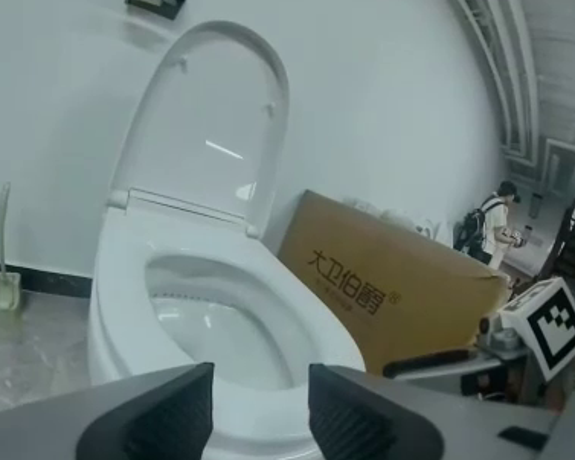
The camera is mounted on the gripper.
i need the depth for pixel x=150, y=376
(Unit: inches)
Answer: Approximately 2.7 in.
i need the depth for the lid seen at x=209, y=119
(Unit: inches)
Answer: Approximately 20.6 in.
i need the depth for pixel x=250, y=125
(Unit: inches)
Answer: Approximately 23.4 in.
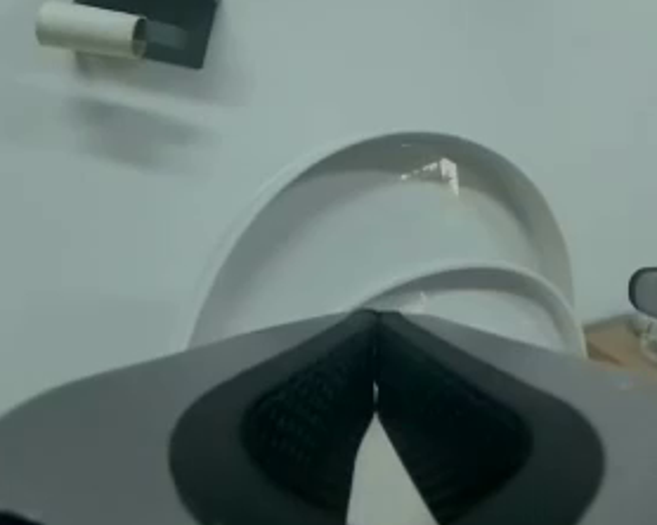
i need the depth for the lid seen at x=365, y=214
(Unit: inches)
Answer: Approximately 10.5 in.
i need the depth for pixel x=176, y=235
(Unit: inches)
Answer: Approximately 16.8 in.
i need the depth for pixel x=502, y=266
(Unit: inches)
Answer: Approximately 8.8 in.
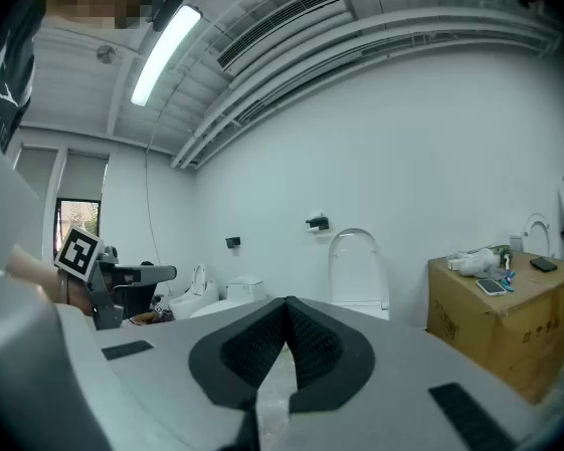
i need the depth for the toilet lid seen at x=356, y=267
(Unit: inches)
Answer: Approximately 36.4 in.
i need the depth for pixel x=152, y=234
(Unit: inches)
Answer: Approximately 76.7 in.
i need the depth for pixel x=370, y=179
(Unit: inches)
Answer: Approximately 42.1 in.
